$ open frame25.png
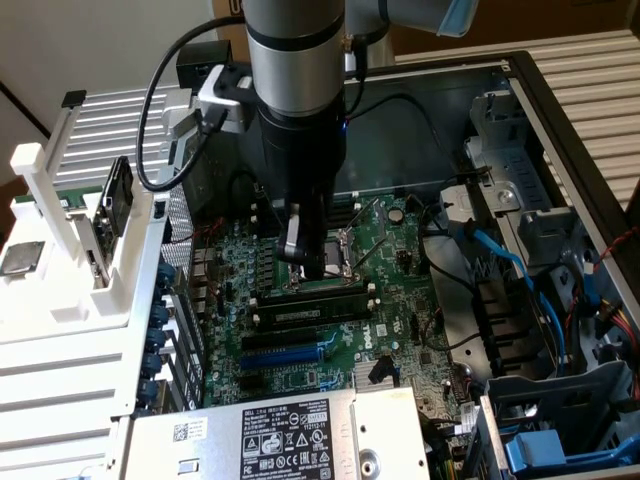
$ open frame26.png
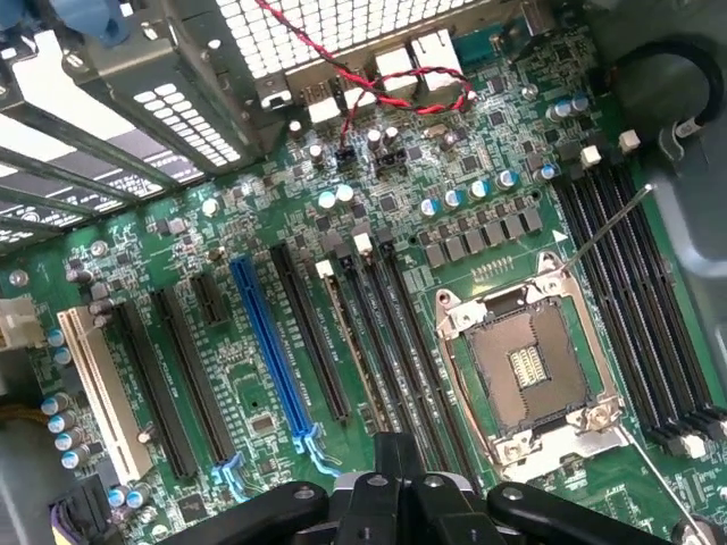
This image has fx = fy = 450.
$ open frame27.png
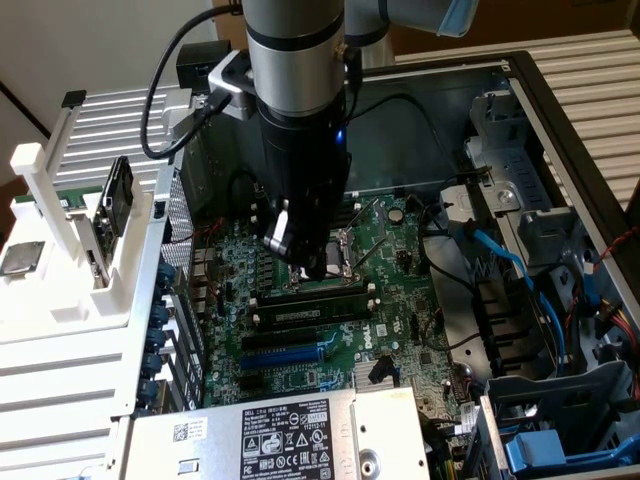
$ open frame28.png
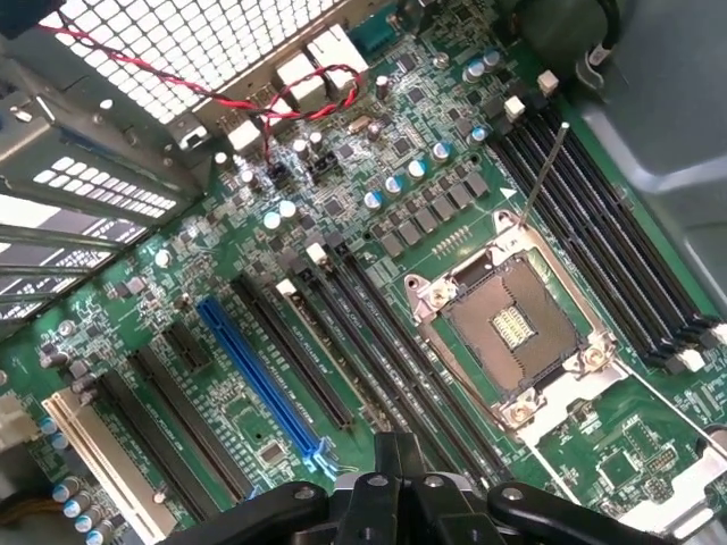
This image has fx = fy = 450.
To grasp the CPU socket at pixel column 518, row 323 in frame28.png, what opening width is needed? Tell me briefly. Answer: Somewhere near 7.8cm.
